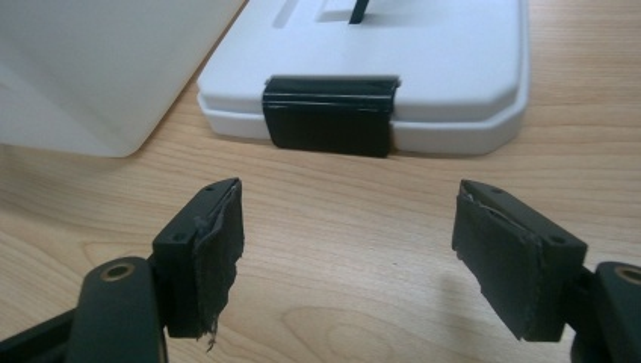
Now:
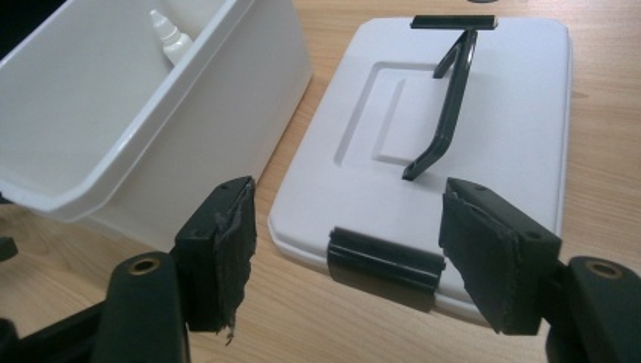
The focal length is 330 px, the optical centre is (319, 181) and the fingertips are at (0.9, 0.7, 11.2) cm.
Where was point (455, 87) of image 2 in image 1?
out of view
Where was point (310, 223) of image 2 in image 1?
[244, 77]
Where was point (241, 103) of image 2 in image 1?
out of view
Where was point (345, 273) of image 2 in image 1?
[285, 123]
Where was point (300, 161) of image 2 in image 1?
[235, 30]
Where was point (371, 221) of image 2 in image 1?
[314, 64]
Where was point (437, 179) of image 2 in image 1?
[388, 17]
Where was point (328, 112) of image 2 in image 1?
out of view
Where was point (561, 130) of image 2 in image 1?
out of view
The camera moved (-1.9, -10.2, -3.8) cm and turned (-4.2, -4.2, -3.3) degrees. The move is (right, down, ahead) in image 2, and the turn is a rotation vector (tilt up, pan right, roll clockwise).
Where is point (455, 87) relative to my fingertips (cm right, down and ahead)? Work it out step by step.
Same point in image 1: out of view, so can't triangulate
Estimated depth ≈ 19.6 cm
Right of the camera = (x − centre x) × depth / focal length = (455 − 319) × 19.6 / 330 = 8.1 cm
Down from the camera = (y − centre y) × depth / focal length = (87 − 181) × 19.6 / 330 = -5.6 cm
Offset = (right, down, depth) − fingertips = (8.1, -5.6, 19.6) − (0.9, 0.7, 11.2) = (7.2, -6.3, 8.4) cm
Is that point where the fingertips would close? no
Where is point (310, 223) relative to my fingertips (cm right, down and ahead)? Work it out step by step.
Same point in image 1: (244, 77)
Lens distortion: small
Corrected for the turn = (244, 77) rotated by (4.2, 4.2, 3.3) degrees = (274, 48)
Parallax in y = 48 − 223 = -175 px
Pixels from centre = 48 − 181 = -133 px
Depth = (focal length × move down − pixels from centre × move ahead) / parallax = (330 × (-10.2) − (-133) × (-3.8)) / (-175) = (-3366 − 505.4) / (-175) = -3871.4 / (-175) = 22.1 cm
Right of the camera = (x − centre x) × depth / focal length = (310 − 319) × 22.1 / 330 = -0.6 cm
Down from the camera = (y − centre y) × depth / focal length = (223 − 181) × 22.1 / 330 = 2.8 cm
Offset = (right, down, depth) − fingertips = (-0.6, 2.8, 22.1) − (0.9, 0.7, 11.2) = (-1.5, 2.1, 10.9) cm
Is that point where the fingertips would close? no
